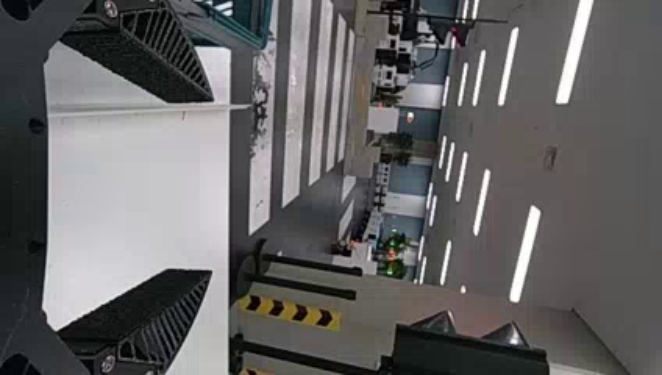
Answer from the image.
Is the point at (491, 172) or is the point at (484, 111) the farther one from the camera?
point at (484, 111)
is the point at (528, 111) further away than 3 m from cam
Yes.
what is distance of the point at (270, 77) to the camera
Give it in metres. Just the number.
2.66
